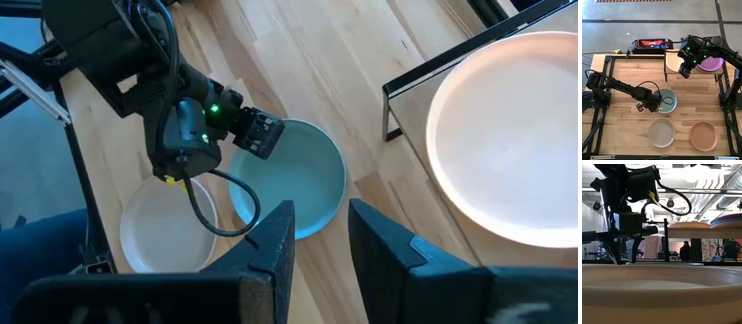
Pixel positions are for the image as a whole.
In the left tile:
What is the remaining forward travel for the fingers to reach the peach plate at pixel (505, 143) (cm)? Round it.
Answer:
16 cm.
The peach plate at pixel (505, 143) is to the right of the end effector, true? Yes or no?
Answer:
Yes.
